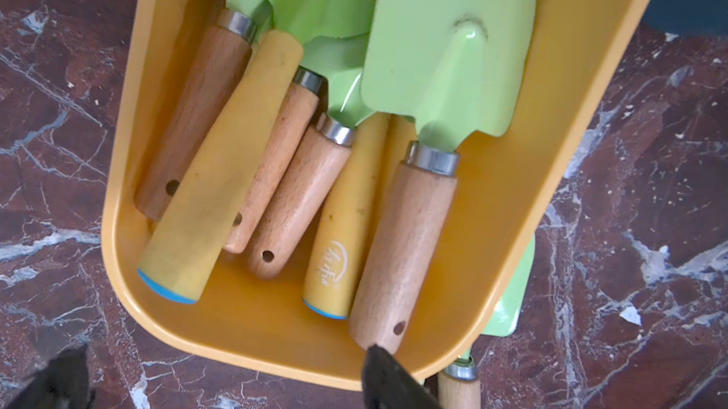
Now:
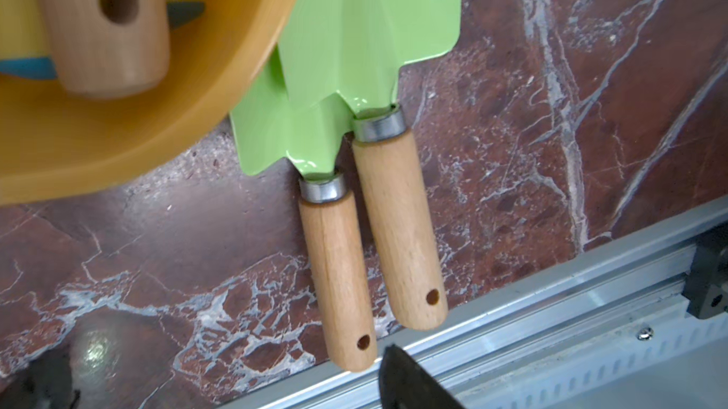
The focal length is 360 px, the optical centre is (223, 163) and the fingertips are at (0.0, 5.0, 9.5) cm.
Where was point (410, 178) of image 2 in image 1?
[473, 405]
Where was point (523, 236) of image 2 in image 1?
out of view
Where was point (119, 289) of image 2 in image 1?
[255, 407]
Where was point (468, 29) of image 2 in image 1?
[520, 324]
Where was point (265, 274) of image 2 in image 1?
out of view
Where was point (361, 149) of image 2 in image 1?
[446, 379]
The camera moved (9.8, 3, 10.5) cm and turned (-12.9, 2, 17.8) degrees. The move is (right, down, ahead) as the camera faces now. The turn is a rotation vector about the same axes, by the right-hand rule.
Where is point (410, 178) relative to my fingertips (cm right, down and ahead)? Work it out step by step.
Match in image 1: (473, 405)
Lens distortion: small
Corrected for the turn = (473, 405) rotated by (12.9, -2, -17.8) degrees = (477, 226)
Disparity in x = 477 - 410 = 67 px
Pixels from centre = 477 - 223 = 254 px
Depth = (focal length × move right - pixels from centre × move ahead) / disparity = (360 × 9.8 - 254 × 10.5) / 67 = (3528 - 2667) / 67 = 861 / 67 = 12.9 cm
Right of the camera = (x - centre x) × depth / focal length = (410 - 223) × 12.9 / 360 = 6.7 cm
Down from the camera = (y - centre y) × depth / focal length = (178 - 163) × 12.9 / 360 = 0.5 cm
From the fingertips = (right, down, depth) - fingertips = (6.7, 0.5, 12.9) - (0.0, 5.0, 9.5) = (6.7, -4.5, 3.4) cm
Between the fingers? no
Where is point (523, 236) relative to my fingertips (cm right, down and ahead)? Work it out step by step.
Match in image 1: out of view, so can't triangulate
Estimated depth ≈ 19.1 cm
Right of the camera ≈ 16.0 cm
Down from the camera ≈ 3.6 cm
From the fingertips = (right, down, depth) - fingertips = (16.0, 3.6, 19.1) - (0.0, 5.0, 9.5) = (16.0, -1.4, 9.6) cm
Between the fingers? no
